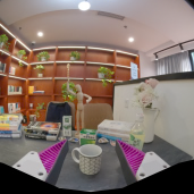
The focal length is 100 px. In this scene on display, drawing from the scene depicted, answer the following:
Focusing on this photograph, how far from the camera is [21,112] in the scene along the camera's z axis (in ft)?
7.249

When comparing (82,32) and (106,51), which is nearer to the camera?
(82,32)

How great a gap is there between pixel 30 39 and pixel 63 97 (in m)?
1.892

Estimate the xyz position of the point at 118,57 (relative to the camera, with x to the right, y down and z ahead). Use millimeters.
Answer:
(651, -1186, 2748)

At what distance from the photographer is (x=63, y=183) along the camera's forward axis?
0.198m

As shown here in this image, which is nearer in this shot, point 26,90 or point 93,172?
point 93,172

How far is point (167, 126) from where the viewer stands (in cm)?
48.1

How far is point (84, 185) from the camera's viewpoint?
205 mm

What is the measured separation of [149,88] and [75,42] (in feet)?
8.253

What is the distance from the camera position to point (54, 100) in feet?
8.116

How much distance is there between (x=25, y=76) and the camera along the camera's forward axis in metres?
2.326

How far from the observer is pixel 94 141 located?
464mm

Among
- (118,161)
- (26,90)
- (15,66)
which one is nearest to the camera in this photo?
(118,161)

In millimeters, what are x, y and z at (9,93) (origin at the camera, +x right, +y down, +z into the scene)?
(-2044, -113, 1635)

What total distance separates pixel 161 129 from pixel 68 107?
0.972m

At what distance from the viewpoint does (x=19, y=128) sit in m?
0.479

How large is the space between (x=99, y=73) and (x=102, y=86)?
39.2 centimetres

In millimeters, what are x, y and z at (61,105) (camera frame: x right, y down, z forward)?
(-428, 95, 1156)

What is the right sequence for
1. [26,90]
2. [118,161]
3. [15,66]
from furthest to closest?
[26,90] → [15,66] → [118,161]

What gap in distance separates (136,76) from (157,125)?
639 millimetres

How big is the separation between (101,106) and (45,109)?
6.314 feet

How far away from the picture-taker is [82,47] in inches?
93.33

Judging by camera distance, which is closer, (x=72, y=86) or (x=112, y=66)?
(x=72, y=86)
